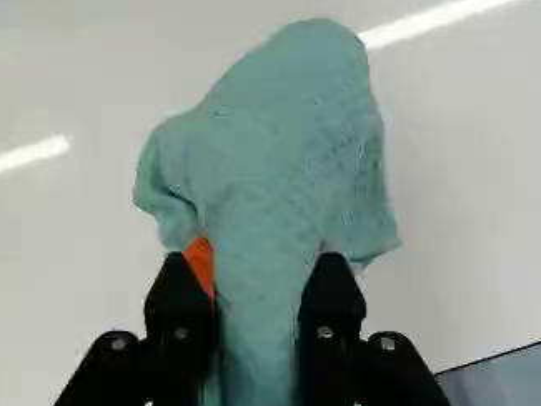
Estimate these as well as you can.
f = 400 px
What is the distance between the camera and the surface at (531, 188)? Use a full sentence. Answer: Seen from the camera, the surface at (531, 188) lies at a depth of 32.1cm.
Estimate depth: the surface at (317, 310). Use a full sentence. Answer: From the look of it, the surface at (317, 310) is 11.4cm from the camera.
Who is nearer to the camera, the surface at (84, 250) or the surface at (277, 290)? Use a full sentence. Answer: Of the surface at (277, 290) and the surface at (84, 250), the one nearer the lens is the surface at (277, 290).
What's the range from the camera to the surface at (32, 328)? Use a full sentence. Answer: The z-distance from the camera to the surface at (32, 328) is 33.9cm.
